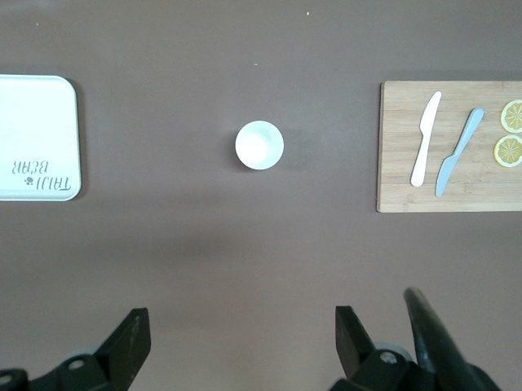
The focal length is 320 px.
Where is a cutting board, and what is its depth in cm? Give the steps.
Pixel: (481, 185)
Edge pixels: (449, 81), (449, 211)
Apparent size = 211 - 81 = 130 px
Actual size ≈ 23.7 cm
Distance from the camera = focal length × actual size / apparent size = 320 × 23.7 / 130 = 58.3 cm
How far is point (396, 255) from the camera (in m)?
0.61
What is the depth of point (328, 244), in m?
0.60
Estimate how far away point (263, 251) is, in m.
0.60
